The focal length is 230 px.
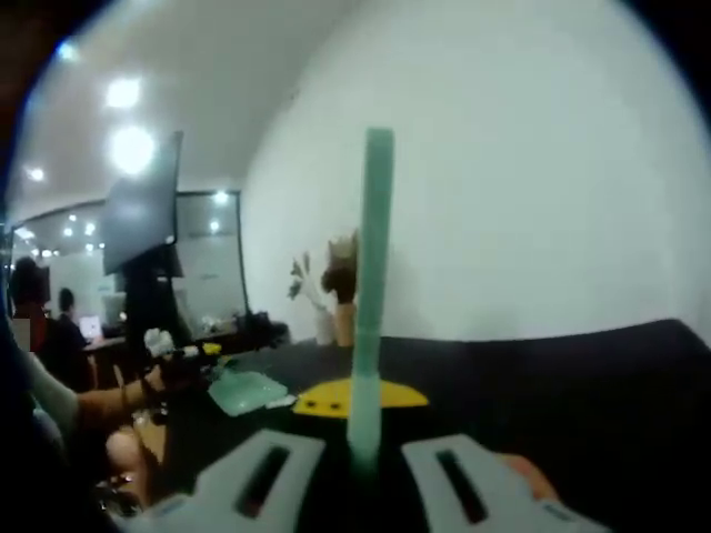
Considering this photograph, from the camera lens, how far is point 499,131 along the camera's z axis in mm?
423

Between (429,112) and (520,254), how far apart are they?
1.556 feet

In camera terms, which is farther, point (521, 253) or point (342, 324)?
point (342, 324)

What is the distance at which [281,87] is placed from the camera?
1.33 metres

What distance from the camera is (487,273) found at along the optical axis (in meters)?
0.51

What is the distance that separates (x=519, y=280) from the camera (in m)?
0.44

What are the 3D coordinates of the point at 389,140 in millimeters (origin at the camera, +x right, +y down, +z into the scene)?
(7, -38, 63)

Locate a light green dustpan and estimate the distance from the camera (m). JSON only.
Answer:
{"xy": [247, 391], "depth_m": 0.391}

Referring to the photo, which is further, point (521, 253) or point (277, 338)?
point (277, 338)

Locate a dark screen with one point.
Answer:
(143, 222)

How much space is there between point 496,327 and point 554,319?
0.15 m

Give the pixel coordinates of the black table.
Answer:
[578, 378]

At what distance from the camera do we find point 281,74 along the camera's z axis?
1.21 metres

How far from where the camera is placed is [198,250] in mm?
2162

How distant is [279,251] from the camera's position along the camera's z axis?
1488mm

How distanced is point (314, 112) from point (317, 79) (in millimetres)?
272

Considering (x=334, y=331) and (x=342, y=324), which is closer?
(x=342, y=324)

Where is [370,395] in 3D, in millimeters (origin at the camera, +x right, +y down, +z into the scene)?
(2, 47, 76)

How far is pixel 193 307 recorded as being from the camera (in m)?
2.03

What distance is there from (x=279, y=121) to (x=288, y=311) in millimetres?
1427

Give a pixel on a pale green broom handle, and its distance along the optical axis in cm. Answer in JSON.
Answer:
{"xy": [372, 278], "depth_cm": 7.3}
